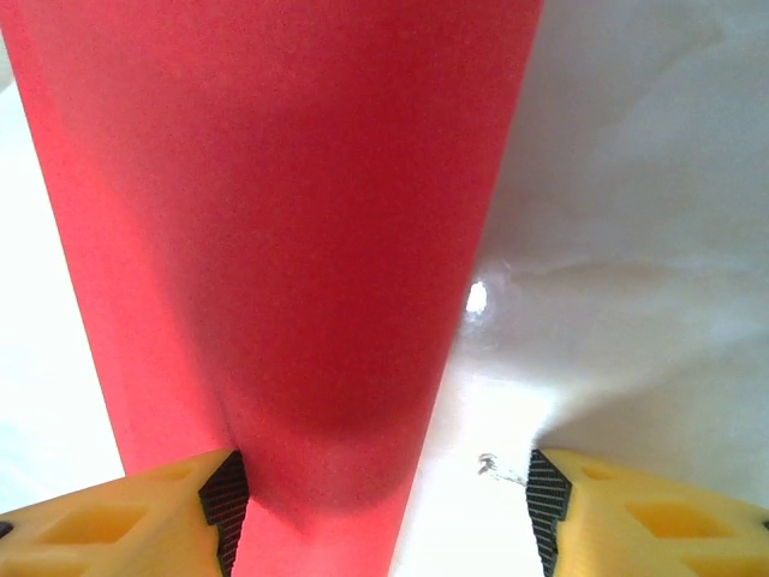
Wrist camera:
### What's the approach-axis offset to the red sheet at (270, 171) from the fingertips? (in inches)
0.3in

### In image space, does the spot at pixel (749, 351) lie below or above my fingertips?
Above

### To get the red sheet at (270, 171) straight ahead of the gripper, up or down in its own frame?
Up

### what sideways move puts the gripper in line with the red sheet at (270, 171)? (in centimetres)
Left: 1.9cm

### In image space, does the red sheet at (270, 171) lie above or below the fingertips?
Above

